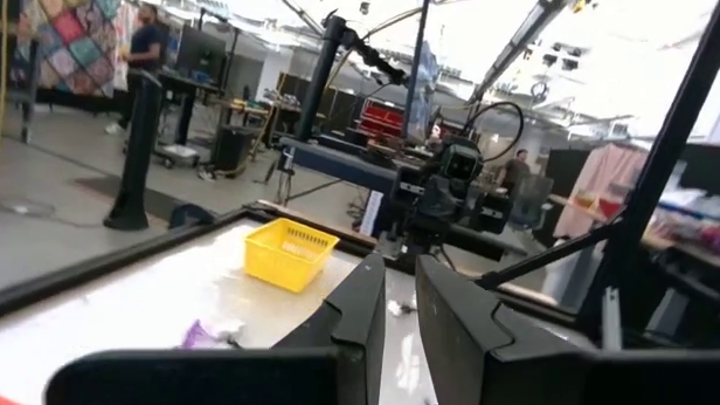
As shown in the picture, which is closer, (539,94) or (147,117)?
(147,117)

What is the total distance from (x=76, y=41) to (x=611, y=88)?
6131mm

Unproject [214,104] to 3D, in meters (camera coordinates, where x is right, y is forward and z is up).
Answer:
(-1.746, 4.573, 1.171)

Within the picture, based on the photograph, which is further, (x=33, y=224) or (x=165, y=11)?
(x=165, y=11)

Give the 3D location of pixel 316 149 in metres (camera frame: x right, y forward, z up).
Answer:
(-0.136, 1.190, 0.166)

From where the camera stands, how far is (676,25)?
3569mm

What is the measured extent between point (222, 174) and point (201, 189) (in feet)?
2.523

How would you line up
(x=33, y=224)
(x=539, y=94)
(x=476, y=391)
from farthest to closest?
(x=539, y=94), (x=33, y=224), (x=476, y=391)

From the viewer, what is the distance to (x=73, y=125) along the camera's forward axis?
4794 mm

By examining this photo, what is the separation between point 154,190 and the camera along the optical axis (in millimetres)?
3385

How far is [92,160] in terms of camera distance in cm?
368.6

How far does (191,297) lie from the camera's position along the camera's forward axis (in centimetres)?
45.9

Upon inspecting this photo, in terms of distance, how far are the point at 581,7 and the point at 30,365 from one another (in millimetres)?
3982

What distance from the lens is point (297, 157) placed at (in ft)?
3.954

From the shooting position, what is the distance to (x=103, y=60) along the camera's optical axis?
4.868 metres

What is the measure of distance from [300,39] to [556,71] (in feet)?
9.718

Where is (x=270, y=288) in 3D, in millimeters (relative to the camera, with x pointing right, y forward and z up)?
(-126, 537, -122)

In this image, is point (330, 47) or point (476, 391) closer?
point (476, 391)

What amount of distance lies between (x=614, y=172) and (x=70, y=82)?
6079mm

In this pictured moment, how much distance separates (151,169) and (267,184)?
4.235ft

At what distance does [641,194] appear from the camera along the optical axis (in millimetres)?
668

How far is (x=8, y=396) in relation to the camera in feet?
0.908

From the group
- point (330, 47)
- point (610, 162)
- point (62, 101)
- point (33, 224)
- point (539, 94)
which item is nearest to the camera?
point (330, 47)
